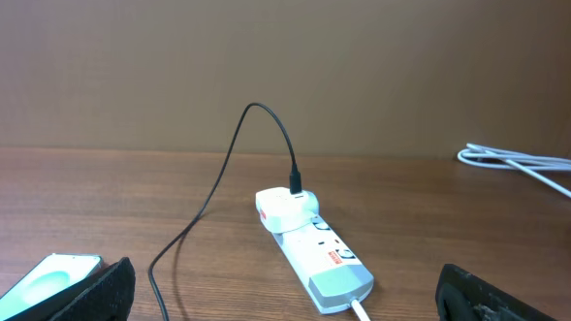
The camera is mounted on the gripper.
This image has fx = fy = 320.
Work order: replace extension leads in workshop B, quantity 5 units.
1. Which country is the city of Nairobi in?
Kenya.
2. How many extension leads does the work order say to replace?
The work order says to replace 5 units.
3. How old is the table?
The photo can't tell us that.
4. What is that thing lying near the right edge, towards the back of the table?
A coiled white cable.
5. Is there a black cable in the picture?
Yes, there is.
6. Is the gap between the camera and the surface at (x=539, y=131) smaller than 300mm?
No
